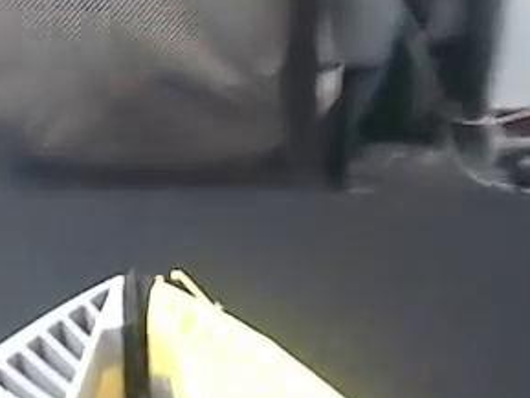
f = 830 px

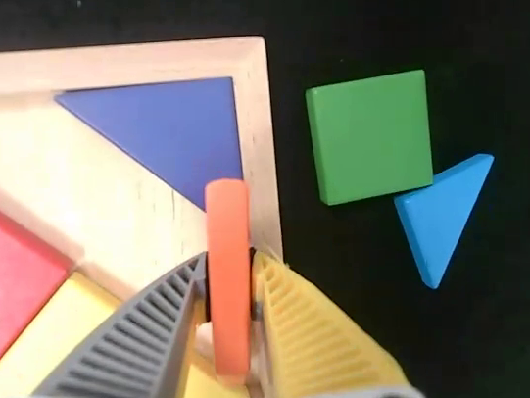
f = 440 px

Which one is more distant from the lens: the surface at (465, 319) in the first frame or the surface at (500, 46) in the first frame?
surface at (500, 46) in the first frame
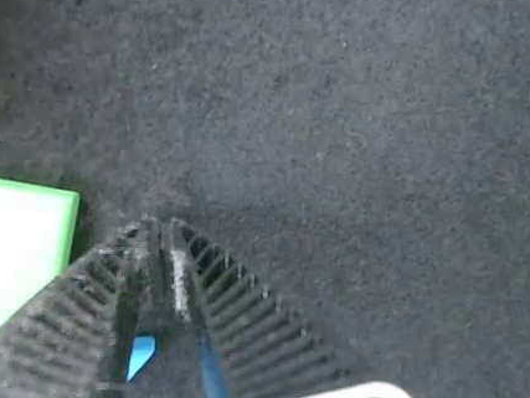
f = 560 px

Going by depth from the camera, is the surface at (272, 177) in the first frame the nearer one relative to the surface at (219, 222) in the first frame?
no
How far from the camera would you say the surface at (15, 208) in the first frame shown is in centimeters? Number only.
57.5
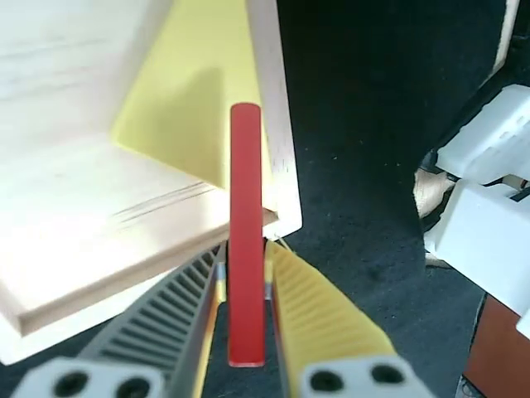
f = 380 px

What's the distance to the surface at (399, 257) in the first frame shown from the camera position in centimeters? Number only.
52.5
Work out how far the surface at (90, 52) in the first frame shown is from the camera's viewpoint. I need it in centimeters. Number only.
77.8
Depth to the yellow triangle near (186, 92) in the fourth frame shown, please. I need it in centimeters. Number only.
12.7
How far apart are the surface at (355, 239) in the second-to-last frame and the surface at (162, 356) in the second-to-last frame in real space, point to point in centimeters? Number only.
5.3
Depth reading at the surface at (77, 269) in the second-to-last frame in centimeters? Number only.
10.2
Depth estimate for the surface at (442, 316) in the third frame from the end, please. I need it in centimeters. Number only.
16.3
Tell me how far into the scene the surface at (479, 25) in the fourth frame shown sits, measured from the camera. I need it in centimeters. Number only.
16.9
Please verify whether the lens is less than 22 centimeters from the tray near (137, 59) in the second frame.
yes
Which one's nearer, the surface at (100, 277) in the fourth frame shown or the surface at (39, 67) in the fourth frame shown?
surface at (39, 67) in the fourth frame shown
